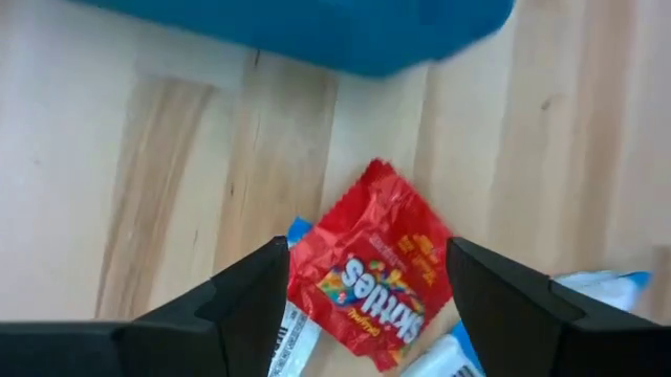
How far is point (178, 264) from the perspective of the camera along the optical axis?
0.475ft

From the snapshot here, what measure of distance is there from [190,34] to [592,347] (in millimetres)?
164

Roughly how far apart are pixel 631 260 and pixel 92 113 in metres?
0.289

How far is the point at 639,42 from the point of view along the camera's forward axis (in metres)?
0.196

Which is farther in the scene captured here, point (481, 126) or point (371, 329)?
point (481, 126)

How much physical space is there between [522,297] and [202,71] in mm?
142

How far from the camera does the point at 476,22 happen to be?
0.321ft

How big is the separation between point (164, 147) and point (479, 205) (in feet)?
0.501

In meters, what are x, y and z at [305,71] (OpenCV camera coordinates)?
(-0.015, -0.055, 0.154)

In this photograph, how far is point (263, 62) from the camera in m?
0.150

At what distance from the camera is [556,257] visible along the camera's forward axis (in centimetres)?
18.7

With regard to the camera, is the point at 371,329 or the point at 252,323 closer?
the point at 252,323

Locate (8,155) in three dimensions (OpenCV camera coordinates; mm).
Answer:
(-127, -14, 130)

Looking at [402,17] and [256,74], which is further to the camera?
[256,74]

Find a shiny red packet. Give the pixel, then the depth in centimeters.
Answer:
(373, 266), 14.5 centimeters

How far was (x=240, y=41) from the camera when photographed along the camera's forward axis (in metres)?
0.141

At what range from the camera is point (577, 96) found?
188 mm

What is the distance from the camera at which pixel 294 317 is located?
143 mm
